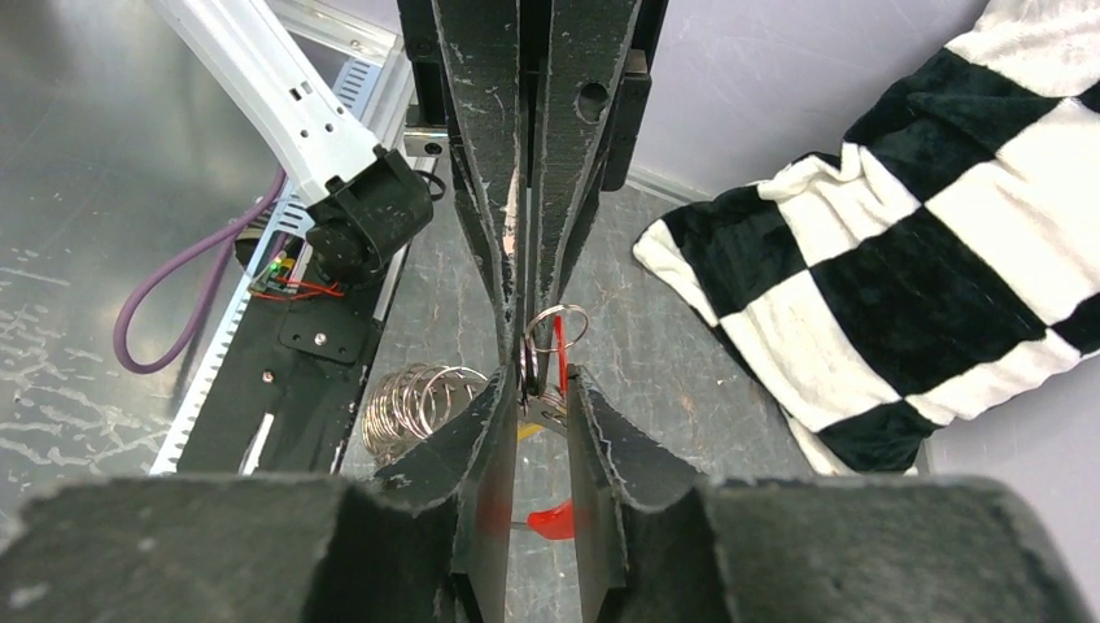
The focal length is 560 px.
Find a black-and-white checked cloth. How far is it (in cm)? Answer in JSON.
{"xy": [887, 271], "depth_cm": 53.2}
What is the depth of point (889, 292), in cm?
53.4
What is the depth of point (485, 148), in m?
0.141
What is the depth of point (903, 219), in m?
0.519
